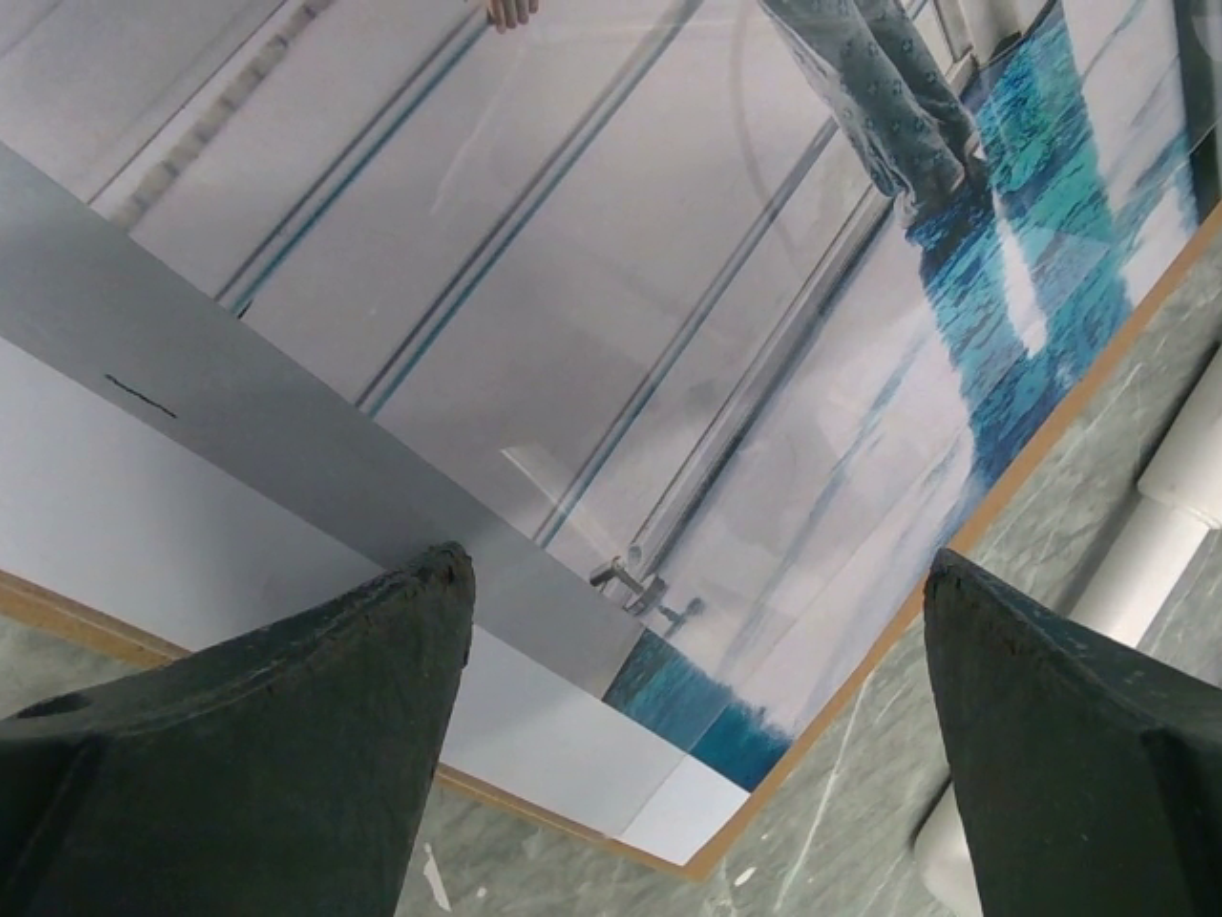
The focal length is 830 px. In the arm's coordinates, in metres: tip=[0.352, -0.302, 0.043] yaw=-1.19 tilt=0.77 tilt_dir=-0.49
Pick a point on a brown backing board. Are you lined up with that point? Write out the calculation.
Brown backing board: at (96, 629)
Spot straight below the gripper: (617, 503)
Gap right in the image ≈ -0.088 m
Gap up in the image ≈ 0.003 m
Image right, in the arm's axes = (cos(yaw), sin(yaw)) = (cos(-1.19), sin(-1.19)) = (0.372, -0.928)
Image up, in the arm's axes = (-sin(yaw), cos(yaw)) = (0.928, 0.372)
Move = gap right × image right + gap up × image up = -0.088 × (0.372, -0.928) + 0.003 × (0.928, 0.372) = (-0.030, 0.083) m
Goal = tip + move = (0.352, -0.302) + (-0.030, 0.083) = (0.322, -0.219) m
Length of the move = √((-0.030)² + 0.083²) = 0.088 m
Lined up (within 0.02 m)? 0.088 ≥ 0.02, so no
